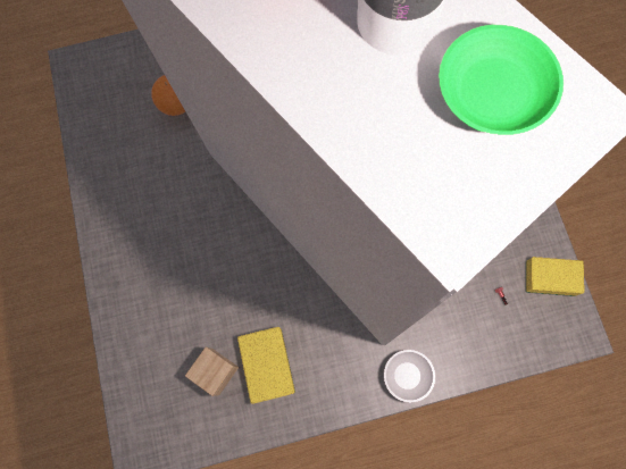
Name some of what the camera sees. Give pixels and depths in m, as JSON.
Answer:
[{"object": "sponge", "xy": [266, 365], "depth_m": 0.891}, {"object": "bowl", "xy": [501, 80], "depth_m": 0.391}]

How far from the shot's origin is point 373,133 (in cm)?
38.9

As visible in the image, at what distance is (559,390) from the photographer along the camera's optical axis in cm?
167.5

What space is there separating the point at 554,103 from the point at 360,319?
59.9 cm

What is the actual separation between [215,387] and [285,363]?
11.6cm

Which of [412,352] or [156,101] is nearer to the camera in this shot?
[412,352]

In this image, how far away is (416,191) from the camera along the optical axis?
0.377 metres

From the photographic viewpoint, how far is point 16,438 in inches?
67.56

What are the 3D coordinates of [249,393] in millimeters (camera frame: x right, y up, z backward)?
(-101, -254, -882)

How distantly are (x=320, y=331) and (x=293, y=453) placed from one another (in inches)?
35.10

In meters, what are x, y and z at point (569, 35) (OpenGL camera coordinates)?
(0.932, 0.722, -1.984)

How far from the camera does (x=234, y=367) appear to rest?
887 mm

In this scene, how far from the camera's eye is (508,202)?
372 millimetres

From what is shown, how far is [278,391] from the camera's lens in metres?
0.880

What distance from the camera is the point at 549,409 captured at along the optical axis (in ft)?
5.452

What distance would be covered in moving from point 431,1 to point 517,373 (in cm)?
71.3

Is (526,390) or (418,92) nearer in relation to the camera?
(418,92)

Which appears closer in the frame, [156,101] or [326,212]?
[326,212]
